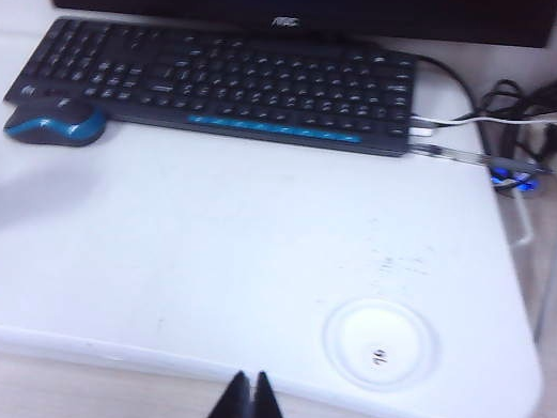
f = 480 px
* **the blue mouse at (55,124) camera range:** 479 mm
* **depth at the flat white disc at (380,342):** 327 mm
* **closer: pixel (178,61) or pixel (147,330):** Pixel (147,330)
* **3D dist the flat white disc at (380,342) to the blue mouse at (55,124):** 364 mm
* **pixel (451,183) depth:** 457 mm
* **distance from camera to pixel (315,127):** 491 mm
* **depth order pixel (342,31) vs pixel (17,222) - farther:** Pixel (342,31)
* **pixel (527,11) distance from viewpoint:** 467 mm
